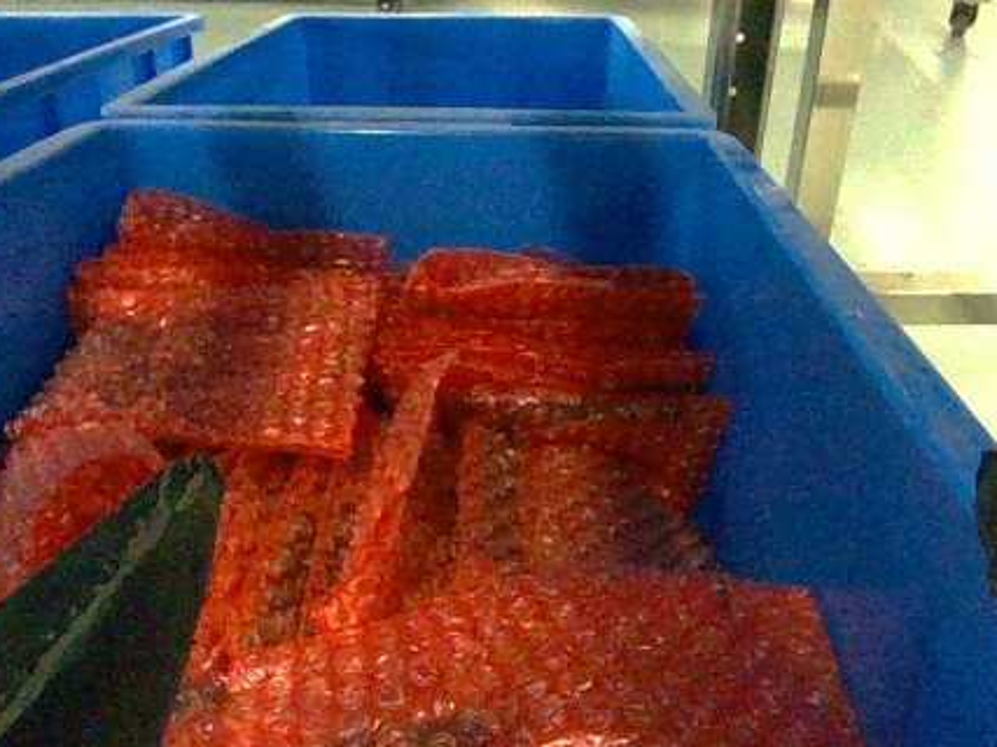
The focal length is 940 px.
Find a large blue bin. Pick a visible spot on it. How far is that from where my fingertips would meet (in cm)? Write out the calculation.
Where the fingertips would meet: pixel (595, 491), depth ≈ 10.1 cm
Large blue bin: pixel (314, 68), depth ≈ 93.4 cm
Forward = object depth - fingertip depth = 93.4 - 10.1 = 83.3 cm
Right of the fingertips ≈ -20.6 cm
Down from the fingertips ≈ -23.4 cm
Straight-line distance = sqrt(forward^2 + right^2 + down^2) = sqrt(83.3^2 + (-20.6)^2 + (-23.4)^2) = 88.9 cm
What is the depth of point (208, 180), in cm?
50.2
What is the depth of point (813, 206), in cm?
80.5
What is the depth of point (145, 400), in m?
0.371
